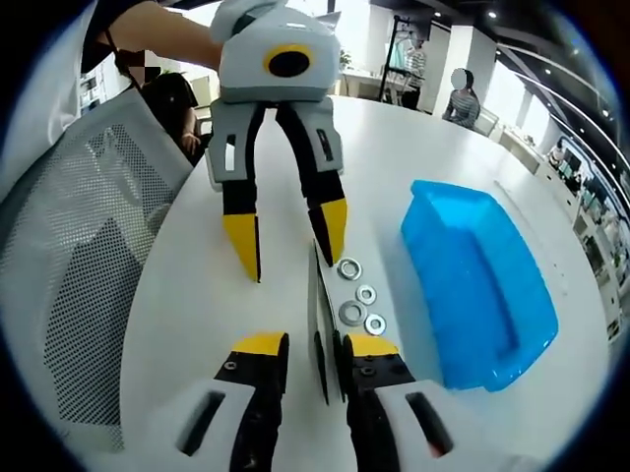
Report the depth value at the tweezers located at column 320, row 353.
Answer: 11.8 centimetres.
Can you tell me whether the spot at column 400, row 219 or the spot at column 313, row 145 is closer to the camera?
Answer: The spot at column 313, row 145.
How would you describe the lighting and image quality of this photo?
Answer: The scene is brightly lit, with strong fisheye distortion and dark corners, and the image is a little soft.
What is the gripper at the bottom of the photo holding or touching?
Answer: It is holding a thin, pointed metal tool that looks like a pair of tweezers.
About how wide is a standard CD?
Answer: A standard CD is about 12 centimetres in diameter.
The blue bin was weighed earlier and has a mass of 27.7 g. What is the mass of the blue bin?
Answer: The blue bin has a mass of 27.7 g.
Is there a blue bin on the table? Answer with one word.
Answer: Yes
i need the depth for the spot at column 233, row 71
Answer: 8.3 centimetres.
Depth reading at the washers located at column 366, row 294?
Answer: 14.8 centimetres.
